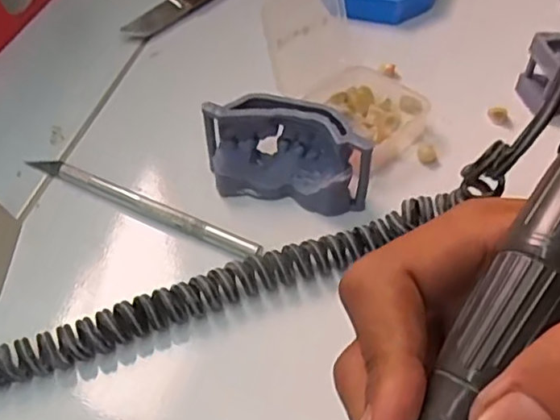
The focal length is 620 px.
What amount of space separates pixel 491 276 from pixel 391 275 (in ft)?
0.086

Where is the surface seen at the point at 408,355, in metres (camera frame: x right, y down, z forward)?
(0.033, 0.037, 0.159)

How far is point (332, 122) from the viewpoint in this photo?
28.0 centimetres

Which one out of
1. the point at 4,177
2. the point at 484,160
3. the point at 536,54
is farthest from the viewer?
the point at 4,177

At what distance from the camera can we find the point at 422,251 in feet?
0.579

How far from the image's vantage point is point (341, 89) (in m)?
0.349

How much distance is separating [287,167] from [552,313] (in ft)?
0.538

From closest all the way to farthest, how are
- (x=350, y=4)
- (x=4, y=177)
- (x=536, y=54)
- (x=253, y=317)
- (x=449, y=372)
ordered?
(x=449, y=372), (x=253, y=317), (x=536, y=54), (x=350, y=4), (x=4, y=177)

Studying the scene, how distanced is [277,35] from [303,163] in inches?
2.58

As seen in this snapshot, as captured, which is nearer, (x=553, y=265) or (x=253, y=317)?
(x=553, y=265)

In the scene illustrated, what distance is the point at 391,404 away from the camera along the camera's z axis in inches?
5.98

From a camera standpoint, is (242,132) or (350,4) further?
(350,4)

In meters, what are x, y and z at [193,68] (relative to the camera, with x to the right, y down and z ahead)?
(-0.056, -0.092, 0.412)

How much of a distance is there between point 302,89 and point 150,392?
176 millimetres

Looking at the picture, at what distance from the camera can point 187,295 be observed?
0.252 meters

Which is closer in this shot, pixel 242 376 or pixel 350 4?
pixel 242 376

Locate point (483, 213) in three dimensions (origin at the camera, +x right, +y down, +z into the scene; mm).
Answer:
(61, 1, 190)

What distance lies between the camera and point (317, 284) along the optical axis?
271 mm

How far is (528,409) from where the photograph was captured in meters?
0.142

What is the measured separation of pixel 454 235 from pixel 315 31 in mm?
179

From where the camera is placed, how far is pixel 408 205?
27.0 cm

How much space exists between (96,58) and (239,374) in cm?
36.9

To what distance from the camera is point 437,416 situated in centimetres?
15.4
